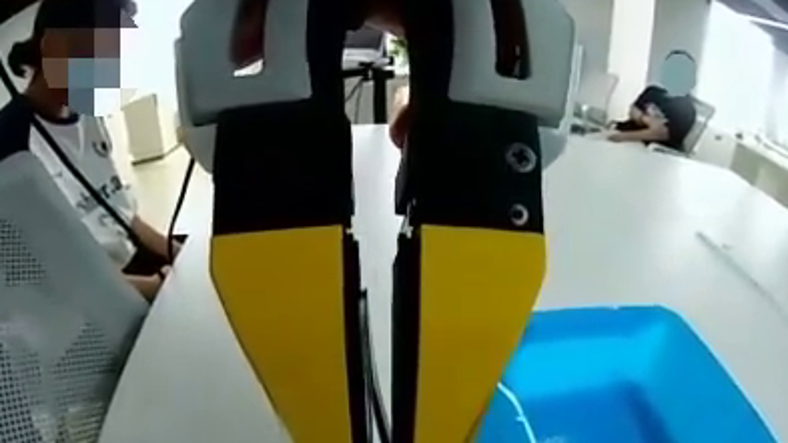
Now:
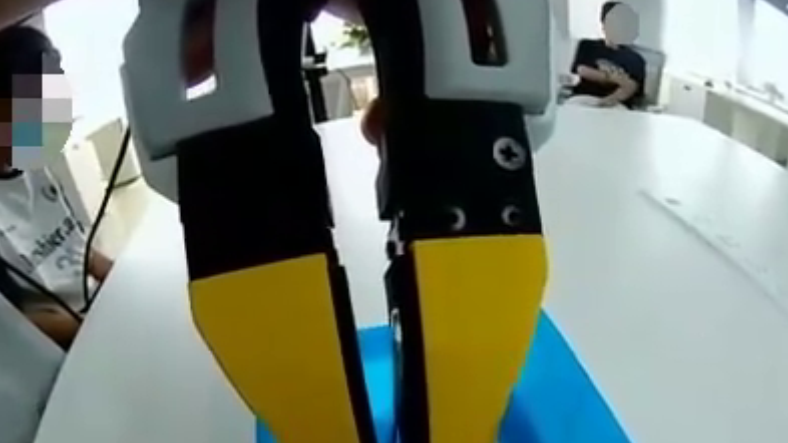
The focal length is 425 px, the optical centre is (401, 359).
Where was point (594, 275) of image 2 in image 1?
[677, 301]
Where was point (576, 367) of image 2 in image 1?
[716, 363]
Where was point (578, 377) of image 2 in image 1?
[717, 371]
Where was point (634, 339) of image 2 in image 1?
hidden
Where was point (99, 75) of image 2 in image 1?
[140, 47]
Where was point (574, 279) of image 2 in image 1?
[663, 302]
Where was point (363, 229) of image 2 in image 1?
hidden
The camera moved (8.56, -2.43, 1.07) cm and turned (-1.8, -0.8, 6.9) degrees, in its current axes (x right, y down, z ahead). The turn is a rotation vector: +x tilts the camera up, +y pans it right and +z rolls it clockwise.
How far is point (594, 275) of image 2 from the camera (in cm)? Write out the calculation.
In image 1: (677, 301)
Lens distortion: too large to triangulate
Depth ~ 28.0 cm
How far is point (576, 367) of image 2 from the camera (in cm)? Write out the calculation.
In image 1: (716, 363)
Lens distortion: too large to triangulate
Depth ~ 14.9 cm
